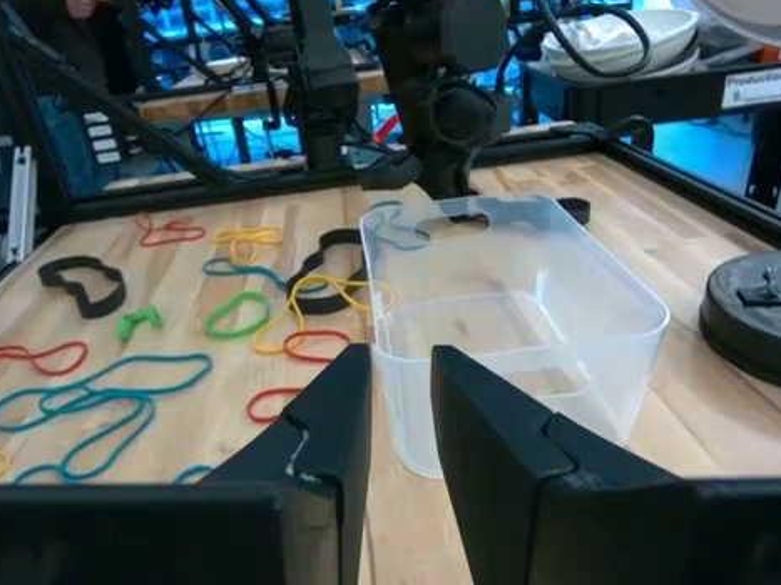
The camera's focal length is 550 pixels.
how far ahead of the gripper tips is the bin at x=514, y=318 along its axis 271 mm
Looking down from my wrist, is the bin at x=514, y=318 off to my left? No
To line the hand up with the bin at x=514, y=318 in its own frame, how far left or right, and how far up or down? 102 mm right / 110 mm down
